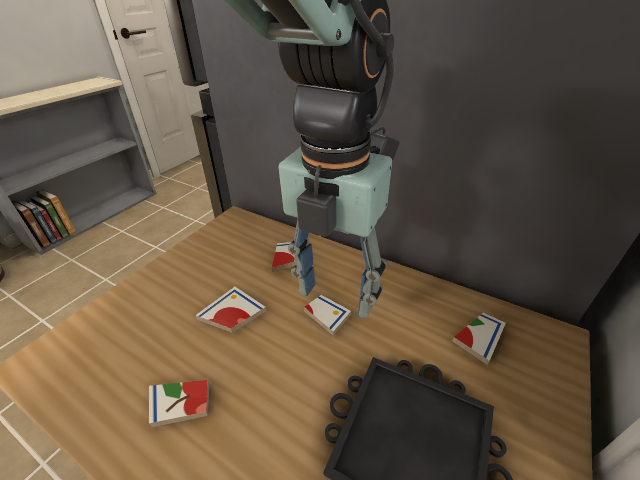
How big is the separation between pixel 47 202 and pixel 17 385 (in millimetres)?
1928

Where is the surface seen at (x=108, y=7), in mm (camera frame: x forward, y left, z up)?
(2045, 1248, 1372)

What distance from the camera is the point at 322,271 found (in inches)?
22.33

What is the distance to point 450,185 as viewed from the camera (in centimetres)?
48.1

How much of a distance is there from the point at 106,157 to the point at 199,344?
7.544ft

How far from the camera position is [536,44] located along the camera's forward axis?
0.354 metres

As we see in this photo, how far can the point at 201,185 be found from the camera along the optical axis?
2.563 m

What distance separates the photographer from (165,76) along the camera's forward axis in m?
2.493

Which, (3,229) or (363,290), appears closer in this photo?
(363,290)

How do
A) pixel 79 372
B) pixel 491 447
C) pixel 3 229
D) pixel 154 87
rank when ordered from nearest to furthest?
pixel 491 447, pixel 79 372, pixel 3 229, pixel 154 87

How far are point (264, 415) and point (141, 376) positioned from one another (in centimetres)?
16.3

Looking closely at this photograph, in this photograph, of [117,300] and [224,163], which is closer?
[117,300]

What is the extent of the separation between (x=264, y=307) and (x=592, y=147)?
1.443 feet

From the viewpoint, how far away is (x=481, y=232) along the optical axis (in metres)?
0.495

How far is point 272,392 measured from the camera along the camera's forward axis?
1.327 ft

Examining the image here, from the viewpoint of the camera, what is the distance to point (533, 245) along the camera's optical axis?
0.466 m

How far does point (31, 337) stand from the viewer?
1499mm

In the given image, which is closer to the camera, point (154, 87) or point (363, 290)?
point (363, 290)

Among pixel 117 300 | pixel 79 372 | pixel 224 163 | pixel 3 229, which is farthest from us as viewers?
pixel 3 229

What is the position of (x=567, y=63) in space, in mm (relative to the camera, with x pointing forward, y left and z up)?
(350, -250, 178)

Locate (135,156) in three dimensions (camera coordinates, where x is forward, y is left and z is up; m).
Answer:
(2.317, 1.234, 0.558)

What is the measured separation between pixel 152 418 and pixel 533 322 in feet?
1.623

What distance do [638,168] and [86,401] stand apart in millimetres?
658
